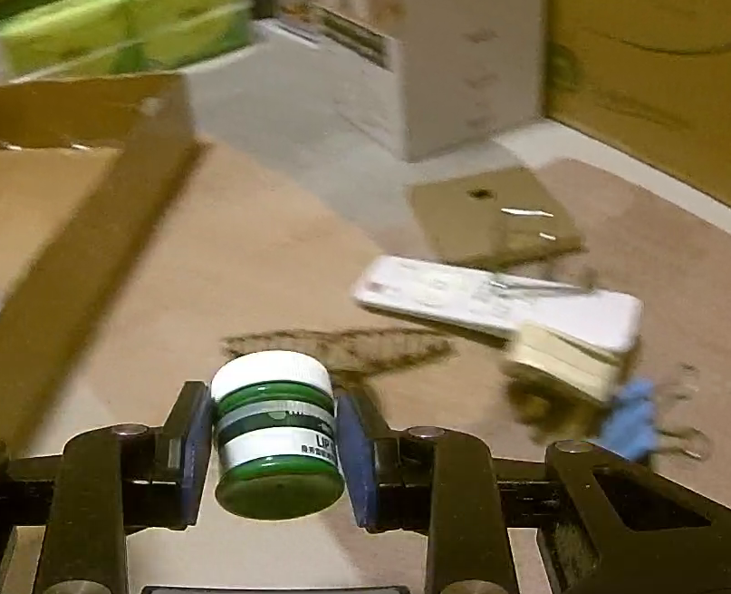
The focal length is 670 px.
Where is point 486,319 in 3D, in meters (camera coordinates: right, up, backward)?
(0.060, -0.012, -0.330)

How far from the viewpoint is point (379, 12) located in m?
0.426

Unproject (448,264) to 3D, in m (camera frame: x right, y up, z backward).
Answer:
(0.047, 0.018, -0.381)

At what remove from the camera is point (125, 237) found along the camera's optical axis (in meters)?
0.399

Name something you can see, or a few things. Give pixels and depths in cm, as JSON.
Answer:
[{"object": "flat tan box", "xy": [495, 216], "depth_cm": 40.8}, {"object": "white remote", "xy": [495, 306], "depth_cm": 33.4}, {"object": "beige plug adapter", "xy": [567, 361], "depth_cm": 27.9}, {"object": "blue binder clip", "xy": [635, 420], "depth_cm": 27.7}]

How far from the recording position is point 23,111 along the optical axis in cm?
50.6

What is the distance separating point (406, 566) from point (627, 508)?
18.5cm

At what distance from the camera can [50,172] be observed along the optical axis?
0.494 meters

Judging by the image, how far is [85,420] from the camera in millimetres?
309

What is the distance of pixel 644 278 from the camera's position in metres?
0.369

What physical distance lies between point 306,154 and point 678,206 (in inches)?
10.72

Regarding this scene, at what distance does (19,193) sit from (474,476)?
0.489 m

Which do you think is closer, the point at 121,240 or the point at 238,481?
the point at 238,481

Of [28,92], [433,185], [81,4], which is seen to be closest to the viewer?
[433,185]

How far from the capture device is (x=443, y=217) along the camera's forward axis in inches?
16.21

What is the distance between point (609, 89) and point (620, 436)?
28.8 cm

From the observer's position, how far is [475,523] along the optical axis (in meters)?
0.076

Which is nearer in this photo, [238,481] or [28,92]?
[238,481]
